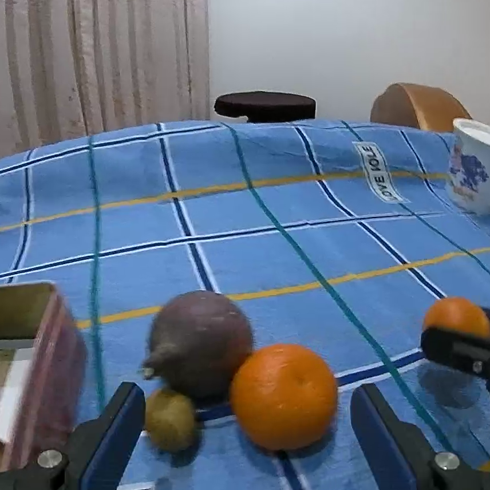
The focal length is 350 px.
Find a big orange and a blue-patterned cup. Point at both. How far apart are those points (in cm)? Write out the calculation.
Big orange: pixel (281, 391), depth ~ 13.3 cm
Blue-patterned cup: pixel (485, 164), depth ~ 30.7 cm
Difference across the image ~ 31.6 cm
Depth difference = 30.7 - 13.3 = 17.4 cm
Total distance = sqrt(difference across the image**2 + depth difference**2) = sqrt(31.6**2 + 17.4**2) = 36.1 cm
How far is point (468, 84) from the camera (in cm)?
178.1
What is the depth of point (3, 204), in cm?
30.4
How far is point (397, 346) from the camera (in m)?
0.195
